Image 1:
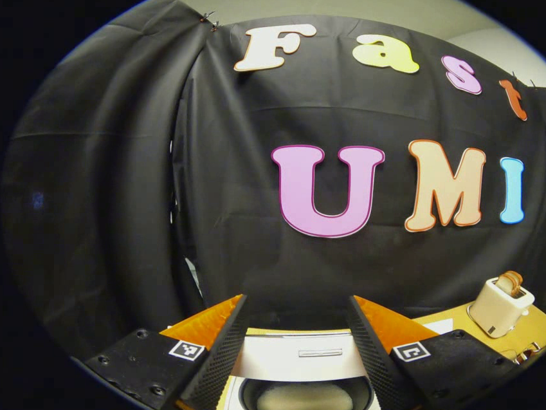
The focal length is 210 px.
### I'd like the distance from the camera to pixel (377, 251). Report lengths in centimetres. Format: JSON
{"estimate_cm": 52.0}

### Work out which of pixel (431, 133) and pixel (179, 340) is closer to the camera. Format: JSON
{"estimate": "pixel (179, 340)"}

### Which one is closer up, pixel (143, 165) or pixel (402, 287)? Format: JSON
{"estimate": "pixel (143, 165)"}

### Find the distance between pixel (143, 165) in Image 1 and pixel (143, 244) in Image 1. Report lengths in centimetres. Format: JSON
{"estimate_cm": 22.2}

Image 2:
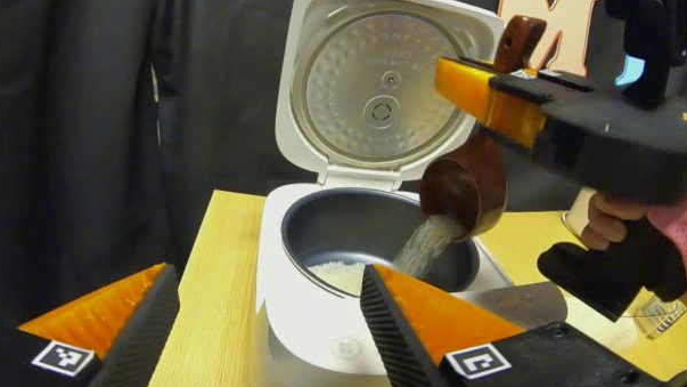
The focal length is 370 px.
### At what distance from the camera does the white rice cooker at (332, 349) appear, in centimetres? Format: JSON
{"estimate_cm": 18.2}

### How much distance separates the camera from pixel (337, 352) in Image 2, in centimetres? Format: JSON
{"estimate_cm": 18.0}

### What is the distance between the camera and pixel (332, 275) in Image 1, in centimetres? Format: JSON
{"estimate_cm": 55.5}

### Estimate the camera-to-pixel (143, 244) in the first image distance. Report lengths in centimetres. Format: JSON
{"estimate_cm": 43.9}

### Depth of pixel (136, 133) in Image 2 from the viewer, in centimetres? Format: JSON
{"estimate_cm": 57.8}

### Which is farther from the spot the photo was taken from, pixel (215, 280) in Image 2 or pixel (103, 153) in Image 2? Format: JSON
{"estimate": "pixel (103, 153) in Image 2"}

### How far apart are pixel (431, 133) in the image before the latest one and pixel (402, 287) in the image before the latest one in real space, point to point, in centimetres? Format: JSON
{"estimate_cm": 55.8}

